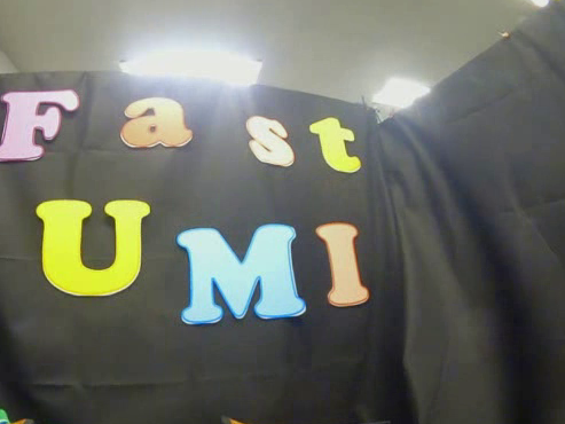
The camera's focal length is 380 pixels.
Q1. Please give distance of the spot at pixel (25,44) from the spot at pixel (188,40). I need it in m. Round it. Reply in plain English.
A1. The distance is about 1.2m.

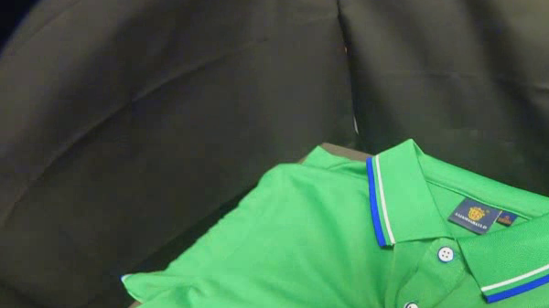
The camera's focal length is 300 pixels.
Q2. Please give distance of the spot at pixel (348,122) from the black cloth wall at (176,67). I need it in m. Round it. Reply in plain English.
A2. The distance is about 0.5m.

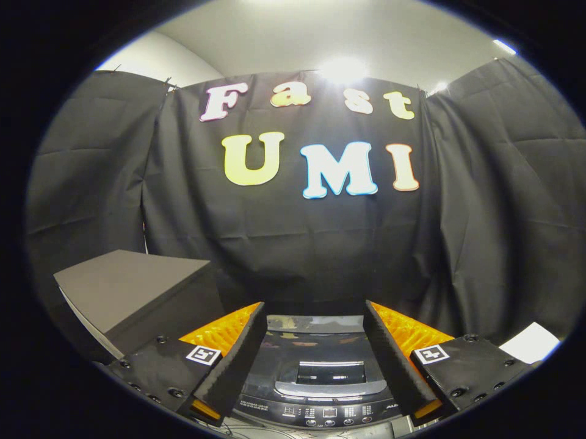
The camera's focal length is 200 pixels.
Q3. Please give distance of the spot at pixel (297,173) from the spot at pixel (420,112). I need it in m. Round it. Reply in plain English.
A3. The distance is about 1.0m.

